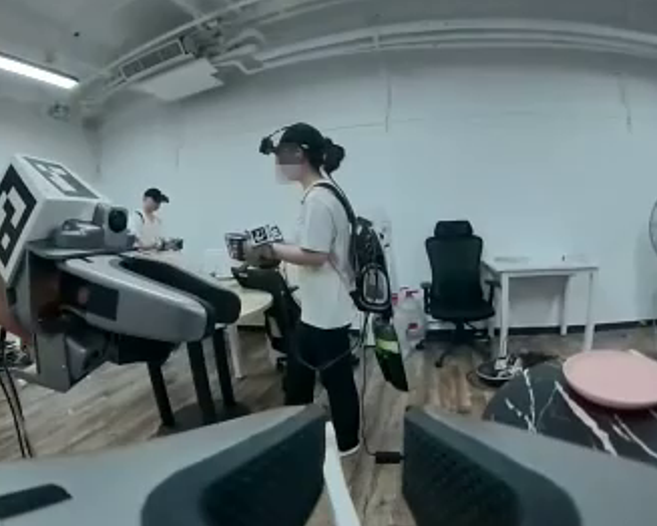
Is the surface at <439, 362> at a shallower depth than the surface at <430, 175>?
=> yep
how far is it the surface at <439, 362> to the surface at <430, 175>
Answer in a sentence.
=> I'd say 1.61 m.
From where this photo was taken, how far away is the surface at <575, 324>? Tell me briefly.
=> Maybe 2.23 m.
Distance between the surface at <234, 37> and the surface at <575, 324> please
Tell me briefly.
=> Straight line: 4.21 m.
